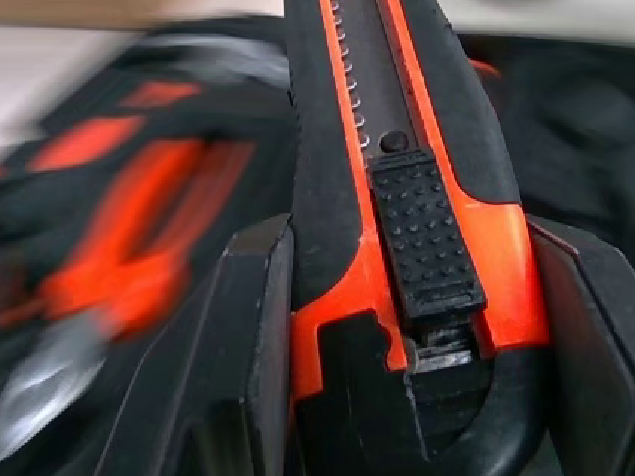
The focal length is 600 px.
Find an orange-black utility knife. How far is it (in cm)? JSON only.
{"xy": [420, 323], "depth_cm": 8.0}
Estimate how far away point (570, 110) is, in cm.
22.5
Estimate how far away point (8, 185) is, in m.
0.231
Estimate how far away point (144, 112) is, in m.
0.256
